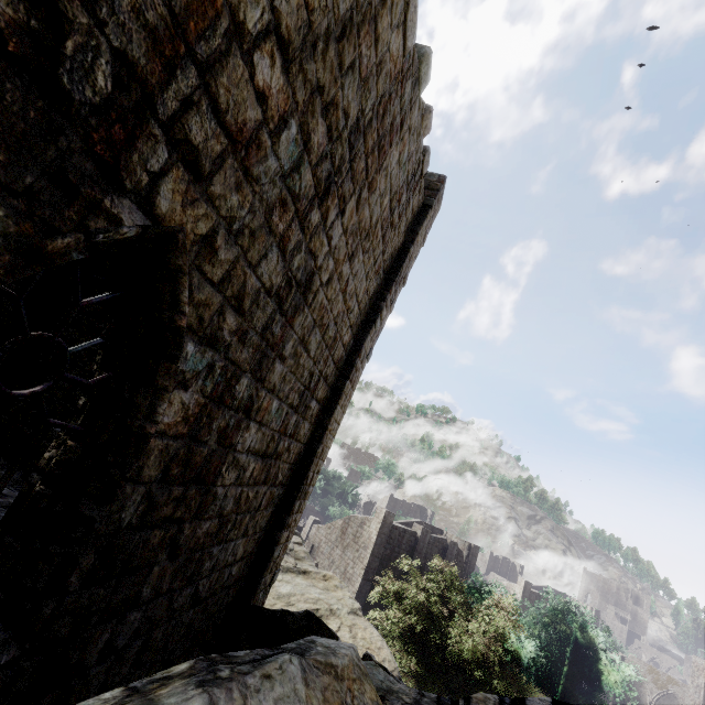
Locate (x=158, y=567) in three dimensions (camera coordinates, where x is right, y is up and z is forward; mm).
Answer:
(-2260, -2503, 4098)

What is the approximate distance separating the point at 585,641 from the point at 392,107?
43.3 metres

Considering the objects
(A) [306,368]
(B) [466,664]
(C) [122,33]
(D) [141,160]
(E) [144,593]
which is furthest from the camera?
(B) [466,664]

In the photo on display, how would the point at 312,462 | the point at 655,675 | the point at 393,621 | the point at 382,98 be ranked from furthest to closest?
the point at 655,675 > the point at 393,621 > the point at 312,462 > the point at 382,98

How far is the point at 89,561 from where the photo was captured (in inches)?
121

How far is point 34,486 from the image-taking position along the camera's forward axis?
300 centimetres

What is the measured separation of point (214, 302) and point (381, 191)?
4.66 metres

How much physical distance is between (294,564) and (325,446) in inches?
263

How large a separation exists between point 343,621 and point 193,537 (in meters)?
7.10

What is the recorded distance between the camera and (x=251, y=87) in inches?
112

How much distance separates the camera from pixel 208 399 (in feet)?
12.8

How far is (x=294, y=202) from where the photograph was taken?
13.4 feet

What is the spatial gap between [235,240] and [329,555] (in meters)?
39.3

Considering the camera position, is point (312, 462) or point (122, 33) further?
point (312, 462)

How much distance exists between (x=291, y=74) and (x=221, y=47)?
0.94 m

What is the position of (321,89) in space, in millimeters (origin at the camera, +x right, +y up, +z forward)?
(-333, 2788, 3740)

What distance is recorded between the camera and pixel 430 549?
35.3 meters

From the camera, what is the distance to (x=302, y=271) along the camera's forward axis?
16.2ft

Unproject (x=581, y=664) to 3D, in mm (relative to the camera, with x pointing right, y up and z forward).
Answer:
(19676, -26883, 30344)

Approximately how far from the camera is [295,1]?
9.61 ft

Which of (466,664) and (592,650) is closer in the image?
(466,664)

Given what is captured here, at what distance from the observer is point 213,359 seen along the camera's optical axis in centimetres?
374

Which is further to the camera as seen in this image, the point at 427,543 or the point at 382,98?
the point at 427,543
